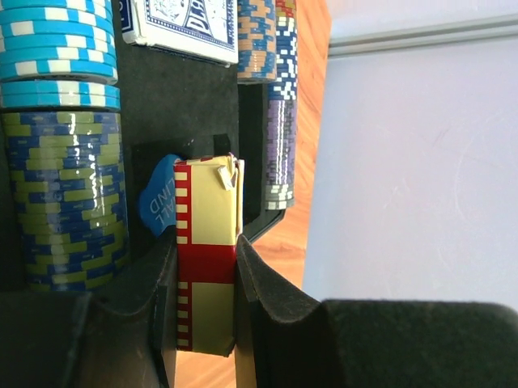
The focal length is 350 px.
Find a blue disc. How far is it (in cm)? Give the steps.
Position in the image: (61, 99)
Endpoints: (1, 100), (119, 101)
Apparent size = sqrt((119 - 1)^2 + (101 - 100)^2) = 118 px
Actual size: about 3.4 cm
Depth = focal length * actual size / apparent size = 350 * 3.4 / 118 = 10.1 cm
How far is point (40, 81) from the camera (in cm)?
9.6
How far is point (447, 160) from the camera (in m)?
0.621
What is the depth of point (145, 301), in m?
0.075
